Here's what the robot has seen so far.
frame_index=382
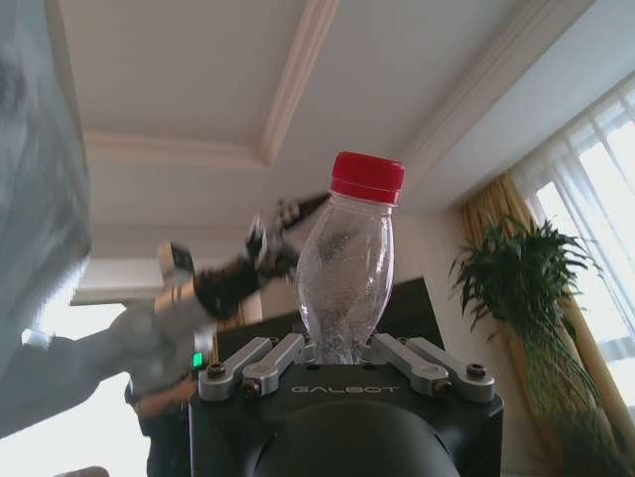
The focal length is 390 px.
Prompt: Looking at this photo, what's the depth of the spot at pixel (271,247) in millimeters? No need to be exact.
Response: 402 mm.

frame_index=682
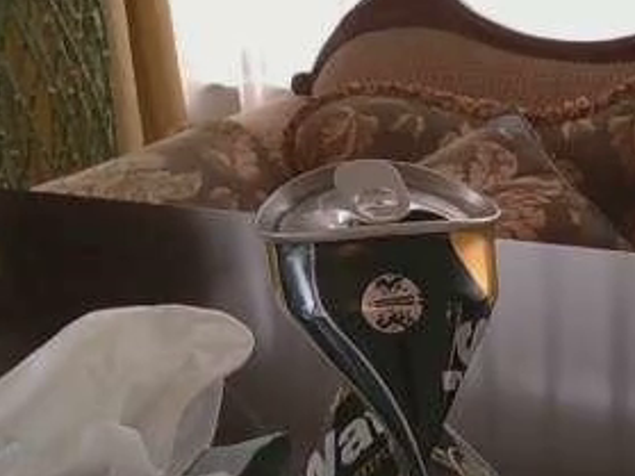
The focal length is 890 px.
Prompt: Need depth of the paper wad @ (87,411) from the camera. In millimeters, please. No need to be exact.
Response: 276 mm.

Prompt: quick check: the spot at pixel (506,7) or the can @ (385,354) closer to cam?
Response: The can @ (385,354).

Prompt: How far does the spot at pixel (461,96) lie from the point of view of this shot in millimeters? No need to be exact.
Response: 1534 mm.

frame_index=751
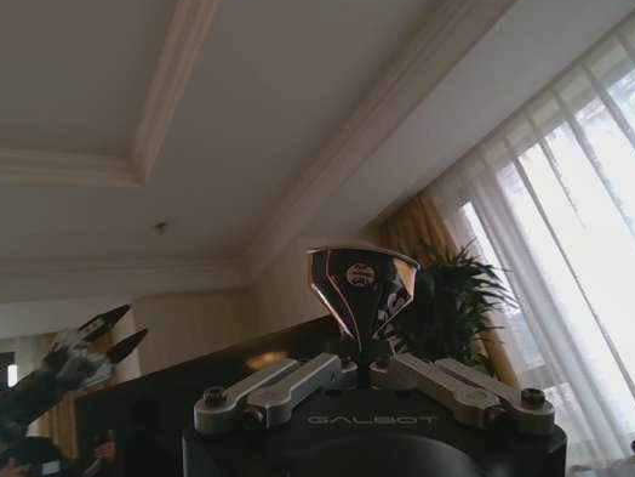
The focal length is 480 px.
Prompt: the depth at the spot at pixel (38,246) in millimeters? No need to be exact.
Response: 2694 mm.

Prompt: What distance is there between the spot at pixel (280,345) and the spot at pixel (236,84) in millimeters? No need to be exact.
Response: 1386 mm.

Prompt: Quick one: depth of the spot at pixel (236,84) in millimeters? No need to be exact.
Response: 2045 mm.

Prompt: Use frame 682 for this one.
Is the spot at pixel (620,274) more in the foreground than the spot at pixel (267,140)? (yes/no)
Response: Yes.

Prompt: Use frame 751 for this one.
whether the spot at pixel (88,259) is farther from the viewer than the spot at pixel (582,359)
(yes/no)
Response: Yes.

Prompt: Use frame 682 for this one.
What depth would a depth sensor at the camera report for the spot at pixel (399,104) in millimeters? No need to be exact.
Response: 1545 mm.

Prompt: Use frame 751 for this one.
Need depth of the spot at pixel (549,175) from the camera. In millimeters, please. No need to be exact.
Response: 2523 mm.

